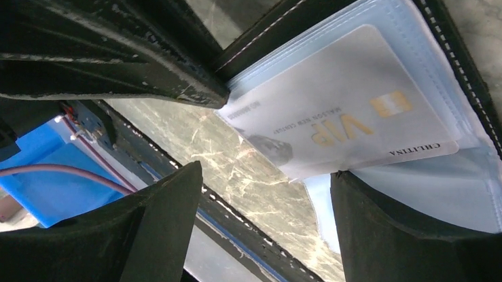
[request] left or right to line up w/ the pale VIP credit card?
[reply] right
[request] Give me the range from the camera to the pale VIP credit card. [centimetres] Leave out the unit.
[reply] 10.7
